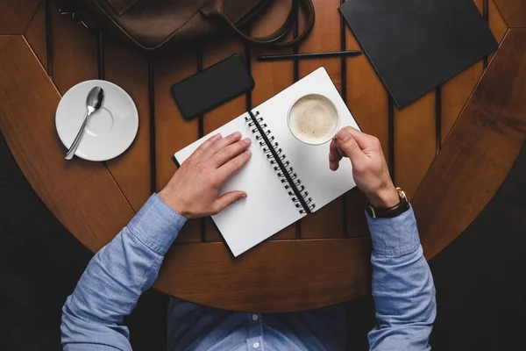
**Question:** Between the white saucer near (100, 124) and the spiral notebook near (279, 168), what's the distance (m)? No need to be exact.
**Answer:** It comes to 0.3 m.

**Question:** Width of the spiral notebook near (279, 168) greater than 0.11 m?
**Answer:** yes

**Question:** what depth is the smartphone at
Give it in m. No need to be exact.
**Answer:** Estimated at 1.4 m.

